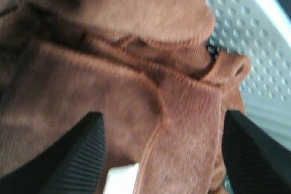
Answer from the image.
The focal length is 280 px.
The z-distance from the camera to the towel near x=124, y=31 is 14.5 centimeters.
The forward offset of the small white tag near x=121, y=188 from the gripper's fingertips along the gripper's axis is 0.8 centimeters.
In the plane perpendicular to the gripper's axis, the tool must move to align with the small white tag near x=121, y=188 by 2.0 centimeters left and 3.9 centimeters down.
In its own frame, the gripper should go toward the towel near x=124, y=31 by 1.9 centimeters left and 3.4 centimeters up.
